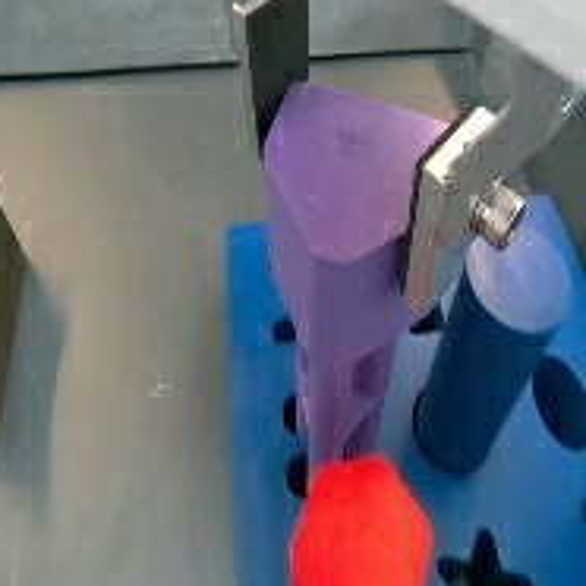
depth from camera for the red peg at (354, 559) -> 135 millimetres
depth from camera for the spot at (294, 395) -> 271 millimetres
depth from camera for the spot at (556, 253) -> 185 millimetres
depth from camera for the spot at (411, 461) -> 252 millimetres
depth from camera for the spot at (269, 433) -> 261 millimetres
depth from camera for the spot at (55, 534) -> 289 millimetres
